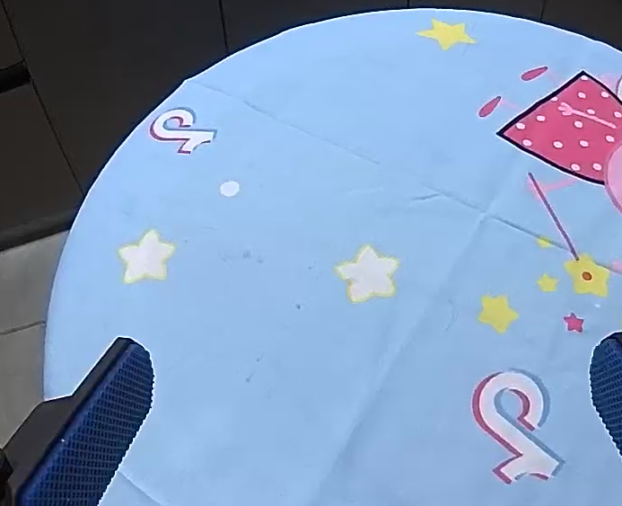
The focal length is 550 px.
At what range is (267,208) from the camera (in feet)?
1.184

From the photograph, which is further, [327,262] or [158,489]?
[327,262]

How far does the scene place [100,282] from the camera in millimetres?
331

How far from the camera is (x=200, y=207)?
14.30 inches

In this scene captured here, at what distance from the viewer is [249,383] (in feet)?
0.952

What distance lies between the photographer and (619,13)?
110.9cm

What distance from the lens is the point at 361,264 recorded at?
1.089 ft

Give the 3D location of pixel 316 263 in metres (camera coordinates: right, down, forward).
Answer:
(0.003, 0.007, 0.334)

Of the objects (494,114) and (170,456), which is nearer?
(170,456)

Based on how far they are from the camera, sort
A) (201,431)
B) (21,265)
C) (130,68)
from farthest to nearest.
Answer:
(21,265) > (130,68) > (201,431)

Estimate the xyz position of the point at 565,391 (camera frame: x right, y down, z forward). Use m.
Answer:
(0.136, 0.079, 0.272)

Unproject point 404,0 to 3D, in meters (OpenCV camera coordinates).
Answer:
(0.164, -0.458, 0.921)

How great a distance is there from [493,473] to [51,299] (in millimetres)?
277

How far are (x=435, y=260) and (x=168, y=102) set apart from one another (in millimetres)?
251

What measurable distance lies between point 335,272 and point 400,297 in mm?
42

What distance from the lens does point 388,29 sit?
1.557ft

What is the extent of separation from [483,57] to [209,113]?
241 millimetres

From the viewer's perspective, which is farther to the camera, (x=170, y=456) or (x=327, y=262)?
(x=327, y=262)

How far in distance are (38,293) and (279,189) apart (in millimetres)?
852

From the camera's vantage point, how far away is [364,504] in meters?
0.248

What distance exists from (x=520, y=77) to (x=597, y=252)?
18.2cm

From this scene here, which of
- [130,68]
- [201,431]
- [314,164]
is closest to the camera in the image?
[201,431]

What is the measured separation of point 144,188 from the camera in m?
0.375
